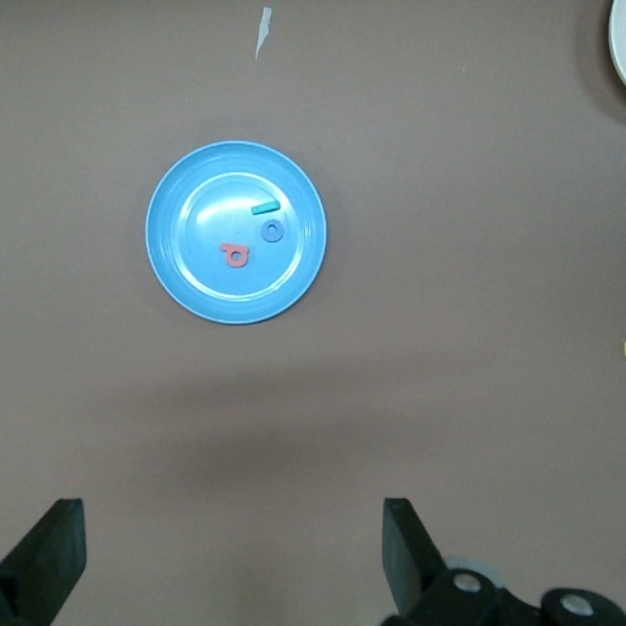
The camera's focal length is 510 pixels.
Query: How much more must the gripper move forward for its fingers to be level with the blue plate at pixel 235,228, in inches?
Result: 16.4
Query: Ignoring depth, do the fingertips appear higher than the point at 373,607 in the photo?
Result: yes
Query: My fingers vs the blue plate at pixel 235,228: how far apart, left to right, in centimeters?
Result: left 2.7
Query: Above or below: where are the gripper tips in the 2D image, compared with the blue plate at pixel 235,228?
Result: below
